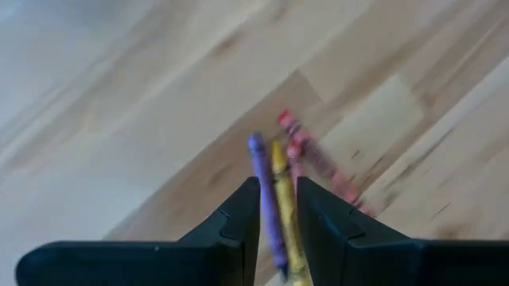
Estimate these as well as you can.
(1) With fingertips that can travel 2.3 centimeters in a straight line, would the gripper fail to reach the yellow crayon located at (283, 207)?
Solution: yes
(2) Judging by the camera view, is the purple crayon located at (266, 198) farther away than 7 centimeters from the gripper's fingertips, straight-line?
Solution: no
